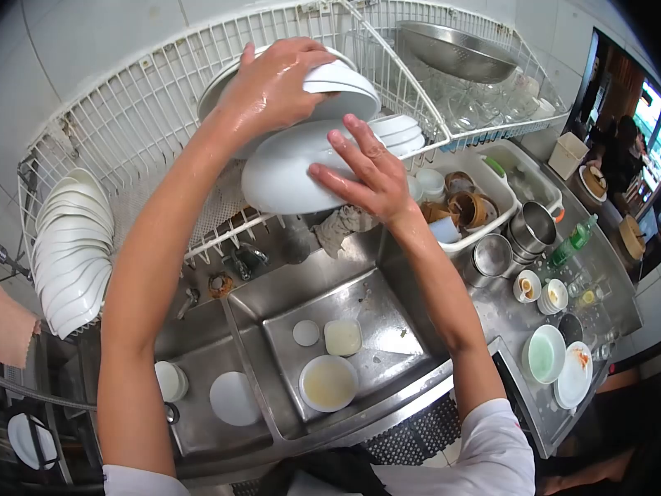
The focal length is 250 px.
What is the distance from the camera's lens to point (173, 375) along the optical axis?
84.0 cm

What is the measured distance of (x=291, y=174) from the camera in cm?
27.2

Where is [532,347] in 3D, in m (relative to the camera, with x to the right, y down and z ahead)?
(0.626, 0.294, 0.548)

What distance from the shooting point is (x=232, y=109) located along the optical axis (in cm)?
18.0

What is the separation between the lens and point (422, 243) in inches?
13.05

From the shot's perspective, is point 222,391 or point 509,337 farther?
point 222,391

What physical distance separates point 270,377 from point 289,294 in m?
0.373

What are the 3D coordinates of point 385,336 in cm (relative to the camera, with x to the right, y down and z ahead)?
(23.9, 37.8, 103.2)

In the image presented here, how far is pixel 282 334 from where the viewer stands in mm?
1051

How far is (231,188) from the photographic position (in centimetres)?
40.5

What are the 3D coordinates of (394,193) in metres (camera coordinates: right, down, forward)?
(0.072, -0.060, 0.271)

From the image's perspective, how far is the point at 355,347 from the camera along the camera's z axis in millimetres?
999

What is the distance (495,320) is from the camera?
0.677 meters

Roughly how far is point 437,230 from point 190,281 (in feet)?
2.634

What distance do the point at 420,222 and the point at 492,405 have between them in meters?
0.267

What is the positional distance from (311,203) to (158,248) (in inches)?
6.37

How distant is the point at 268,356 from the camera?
3.224ft

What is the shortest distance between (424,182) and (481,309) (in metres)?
0.478

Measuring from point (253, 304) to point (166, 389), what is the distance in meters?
0.573
